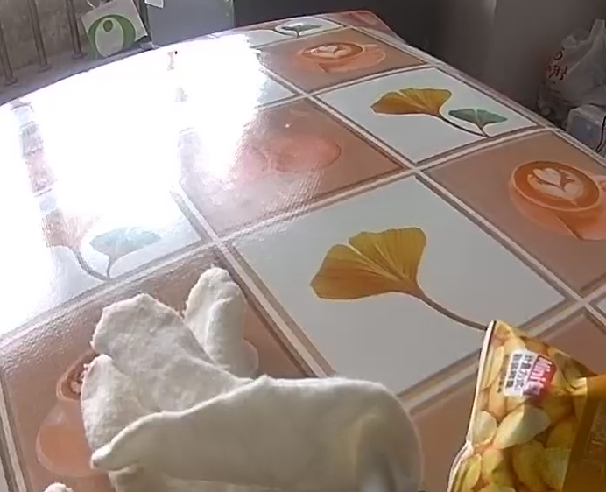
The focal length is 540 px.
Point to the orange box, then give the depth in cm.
This photo doesn't show any orange box.

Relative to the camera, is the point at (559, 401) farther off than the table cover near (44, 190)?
No.

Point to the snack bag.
(604, 486)

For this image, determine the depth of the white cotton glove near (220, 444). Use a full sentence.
Looking through the camera, the white cotton glove near (220, 444) is about 10.7 cm away.

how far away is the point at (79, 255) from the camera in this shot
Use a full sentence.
The z-distance from the camera to the point at (79, 255) is 21.4 cm.

